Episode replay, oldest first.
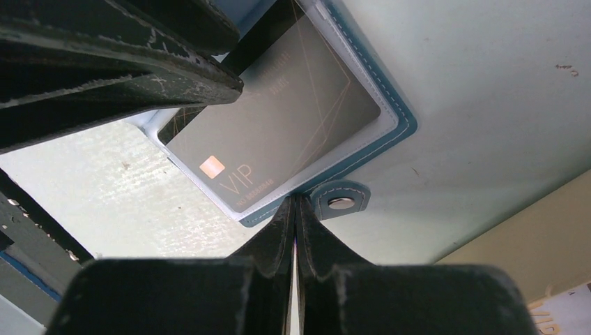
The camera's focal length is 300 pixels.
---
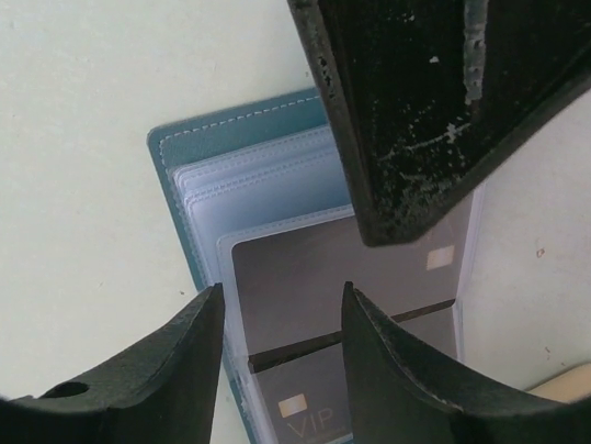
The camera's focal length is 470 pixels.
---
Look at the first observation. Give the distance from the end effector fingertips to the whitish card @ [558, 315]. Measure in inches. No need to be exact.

5

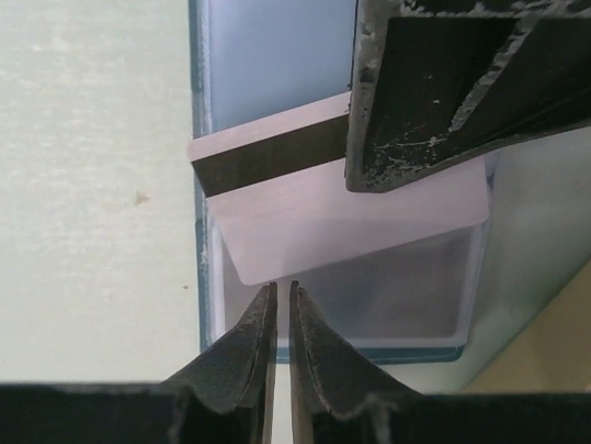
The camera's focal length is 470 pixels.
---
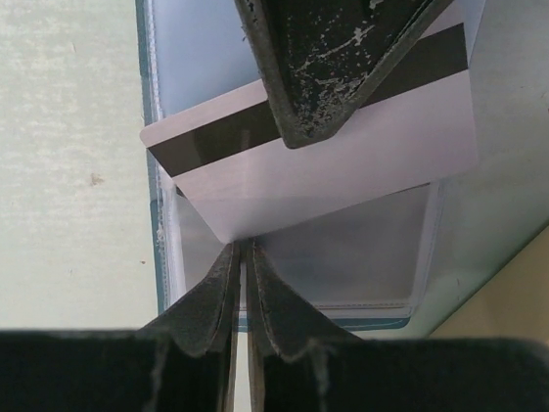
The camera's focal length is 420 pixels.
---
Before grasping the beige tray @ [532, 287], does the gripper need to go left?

No

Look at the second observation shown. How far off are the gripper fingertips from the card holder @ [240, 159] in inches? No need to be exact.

2

